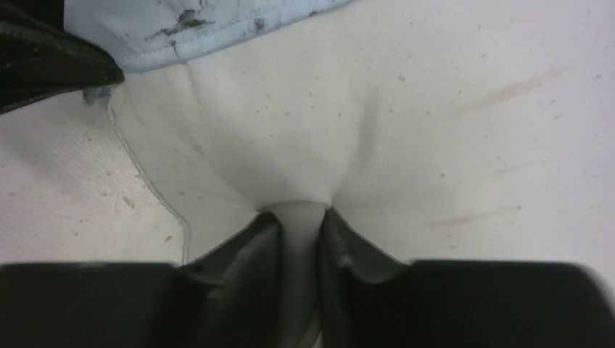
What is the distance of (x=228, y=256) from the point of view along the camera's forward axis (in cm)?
8.3

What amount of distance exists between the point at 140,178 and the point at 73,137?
2.11 inches

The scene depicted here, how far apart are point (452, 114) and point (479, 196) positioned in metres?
0.089

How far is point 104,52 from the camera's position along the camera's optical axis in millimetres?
133

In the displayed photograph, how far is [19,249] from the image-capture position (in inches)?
8.79

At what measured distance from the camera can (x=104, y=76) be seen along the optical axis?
0.449ft

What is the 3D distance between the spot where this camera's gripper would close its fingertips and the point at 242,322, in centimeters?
8.7

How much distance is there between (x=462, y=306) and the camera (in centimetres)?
3.0

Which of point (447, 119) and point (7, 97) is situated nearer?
point (7, 97)

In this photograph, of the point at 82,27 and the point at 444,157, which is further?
the point at 444,157

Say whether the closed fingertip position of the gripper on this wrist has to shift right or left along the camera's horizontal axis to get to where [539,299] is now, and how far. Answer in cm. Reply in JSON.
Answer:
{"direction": "right", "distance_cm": 2.5}

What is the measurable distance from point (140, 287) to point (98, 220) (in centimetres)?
25.1

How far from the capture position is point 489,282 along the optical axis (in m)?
0.031

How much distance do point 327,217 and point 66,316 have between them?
97mm

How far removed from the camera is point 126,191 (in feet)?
0.778

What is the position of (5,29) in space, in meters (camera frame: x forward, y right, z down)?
(0.100, -0.099, -0.046)

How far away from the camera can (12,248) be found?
22.2 centimetres

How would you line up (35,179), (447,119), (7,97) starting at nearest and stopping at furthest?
(7,97)
(35,179)
(447,119)

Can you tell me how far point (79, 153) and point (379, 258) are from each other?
9.40 inches

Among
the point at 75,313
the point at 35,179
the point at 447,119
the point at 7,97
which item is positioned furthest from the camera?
the point at 447,119

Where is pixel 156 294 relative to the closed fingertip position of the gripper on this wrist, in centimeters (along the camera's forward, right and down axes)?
(-11.7, -1.3, -0.5)

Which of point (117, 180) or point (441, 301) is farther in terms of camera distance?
point (117, 180)

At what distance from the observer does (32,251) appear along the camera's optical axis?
0.740 ft

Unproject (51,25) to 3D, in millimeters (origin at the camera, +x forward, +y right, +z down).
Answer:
(122, -103, -59)

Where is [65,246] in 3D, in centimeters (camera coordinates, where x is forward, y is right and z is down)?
(23.1, -18.4, 5.6)

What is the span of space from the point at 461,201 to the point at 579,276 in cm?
30.6

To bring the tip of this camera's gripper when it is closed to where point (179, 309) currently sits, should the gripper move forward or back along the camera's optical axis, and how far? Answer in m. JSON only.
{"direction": "back", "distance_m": 0.111}
